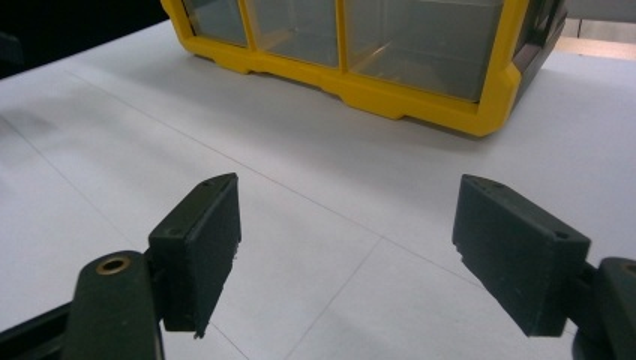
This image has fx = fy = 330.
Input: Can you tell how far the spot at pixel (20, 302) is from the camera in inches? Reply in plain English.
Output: The spot at pixel (20, 302) appears at a camera distance of 7.2 inches.
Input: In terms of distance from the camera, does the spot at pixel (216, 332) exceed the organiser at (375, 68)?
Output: No
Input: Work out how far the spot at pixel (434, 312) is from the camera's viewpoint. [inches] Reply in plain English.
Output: Looking through the camera, the spot at pixel (434, 312) is about 6.1 inches away.
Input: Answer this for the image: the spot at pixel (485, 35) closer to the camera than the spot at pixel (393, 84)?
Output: Yes
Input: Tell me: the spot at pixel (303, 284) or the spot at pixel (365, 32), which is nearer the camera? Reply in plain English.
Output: Of the two, the spot at pixel (303, 284) and the spot at pixel (365, 32), the one nearest the camera is the spot at pixel (303, 284).
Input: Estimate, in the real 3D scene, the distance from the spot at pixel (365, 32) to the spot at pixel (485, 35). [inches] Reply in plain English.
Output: A string stretched from the spot at pixel (365, 32) to the spot at pixel (485, 35) would measure 3.5 inches.
